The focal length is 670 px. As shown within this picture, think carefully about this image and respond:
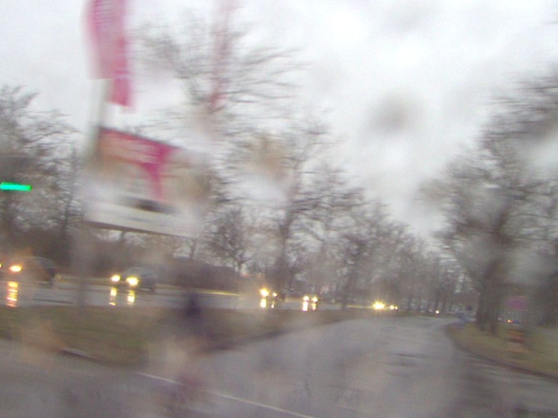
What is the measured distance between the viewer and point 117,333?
46.2 feet

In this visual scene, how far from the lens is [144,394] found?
819 centimetres

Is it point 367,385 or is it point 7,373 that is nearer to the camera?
point 7,373

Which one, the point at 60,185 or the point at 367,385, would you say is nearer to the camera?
the point at 367,385

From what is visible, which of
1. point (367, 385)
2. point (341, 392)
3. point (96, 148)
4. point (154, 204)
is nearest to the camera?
point (341, 392)

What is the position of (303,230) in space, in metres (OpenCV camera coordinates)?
(1.95, 1.72, 54.72)

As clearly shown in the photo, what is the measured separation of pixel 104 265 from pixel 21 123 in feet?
82.1

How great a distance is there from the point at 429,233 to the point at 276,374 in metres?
64.2

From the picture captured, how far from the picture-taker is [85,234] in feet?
50.6

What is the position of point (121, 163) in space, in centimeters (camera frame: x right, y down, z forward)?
(-378, -102, 1616)

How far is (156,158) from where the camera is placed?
55.2 ft

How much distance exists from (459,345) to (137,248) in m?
50.0

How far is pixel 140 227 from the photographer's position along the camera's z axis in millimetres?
16449

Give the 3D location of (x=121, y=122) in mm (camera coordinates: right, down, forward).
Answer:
(-3718, -1920, 16104)

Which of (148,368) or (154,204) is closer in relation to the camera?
(148,368)

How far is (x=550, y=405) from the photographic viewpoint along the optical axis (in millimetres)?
13181

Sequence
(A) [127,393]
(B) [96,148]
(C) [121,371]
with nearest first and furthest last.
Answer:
(A) [127,393] < (C) [121,371] < (B) [96,148]

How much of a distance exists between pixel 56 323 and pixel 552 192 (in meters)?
27.5

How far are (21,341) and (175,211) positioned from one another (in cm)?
627

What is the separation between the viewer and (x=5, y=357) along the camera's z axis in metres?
10.1

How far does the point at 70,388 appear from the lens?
27.1 feet

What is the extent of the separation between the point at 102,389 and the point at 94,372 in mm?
1336

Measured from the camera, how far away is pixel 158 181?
1682 centimetres
